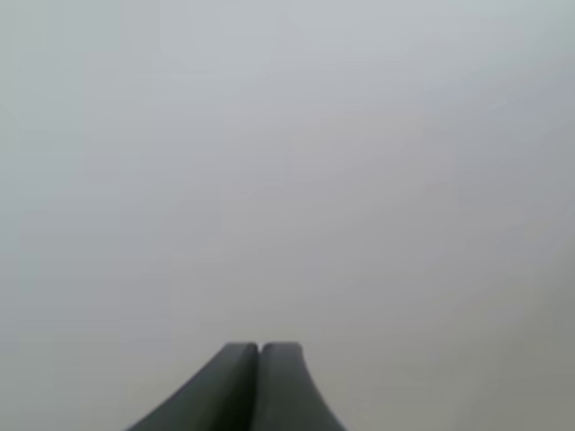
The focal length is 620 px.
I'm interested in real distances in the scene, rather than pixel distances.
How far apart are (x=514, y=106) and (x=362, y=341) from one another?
0.256 meters

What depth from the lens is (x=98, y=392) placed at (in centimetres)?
53.9

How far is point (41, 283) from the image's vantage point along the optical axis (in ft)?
1.764

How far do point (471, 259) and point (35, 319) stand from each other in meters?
0.385

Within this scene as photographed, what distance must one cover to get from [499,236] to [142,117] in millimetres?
334

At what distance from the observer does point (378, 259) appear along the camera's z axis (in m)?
0.546

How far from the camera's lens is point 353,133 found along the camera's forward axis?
54.6cm

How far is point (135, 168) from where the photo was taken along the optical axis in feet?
1.771

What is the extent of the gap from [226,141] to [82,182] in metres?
0.127

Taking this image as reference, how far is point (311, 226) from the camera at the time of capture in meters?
0.544

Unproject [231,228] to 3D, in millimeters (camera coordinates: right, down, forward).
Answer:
(-48, 11, 542)

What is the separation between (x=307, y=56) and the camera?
54.5 cm

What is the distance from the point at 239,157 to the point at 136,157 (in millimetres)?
88

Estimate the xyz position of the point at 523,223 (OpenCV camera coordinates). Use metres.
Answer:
(0.217, 0.007, 0.551)

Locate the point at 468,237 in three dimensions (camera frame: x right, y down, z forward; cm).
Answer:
(16.4, 2.0, 54.9)

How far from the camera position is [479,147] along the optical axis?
21.67 inches

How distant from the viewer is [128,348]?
539 millimetres

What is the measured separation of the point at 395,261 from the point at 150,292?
0.709ft
